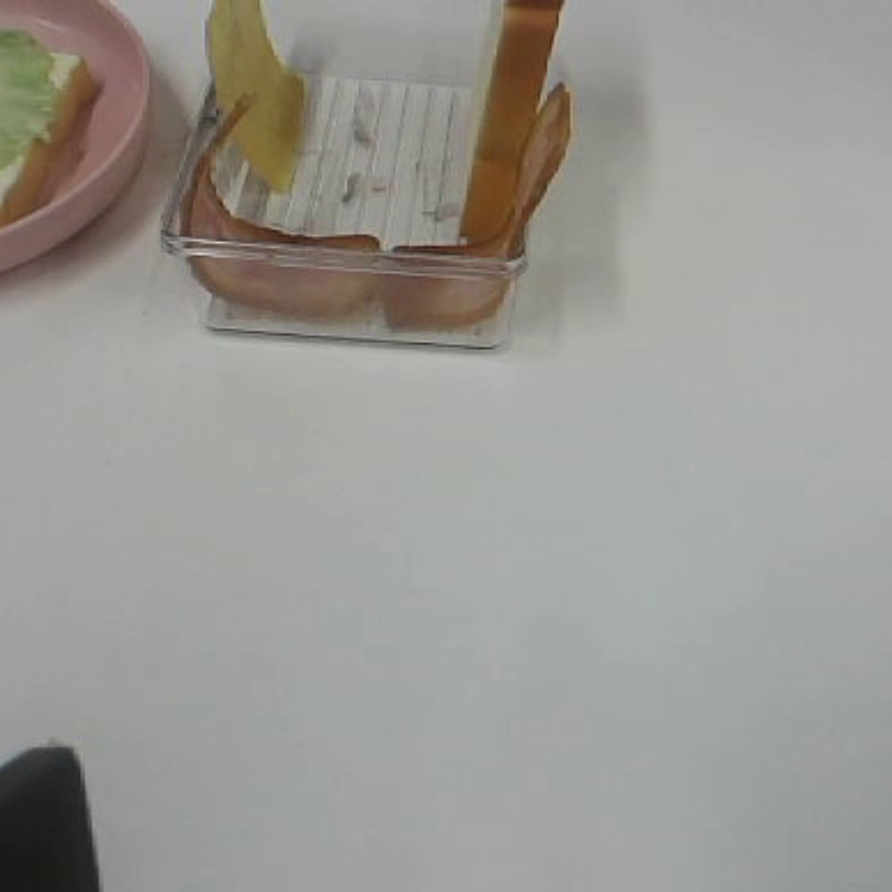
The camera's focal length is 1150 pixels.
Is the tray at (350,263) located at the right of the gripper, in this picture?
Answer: No.
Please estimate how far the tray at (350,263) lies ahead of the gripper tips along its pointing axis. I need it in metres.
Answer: 0.325
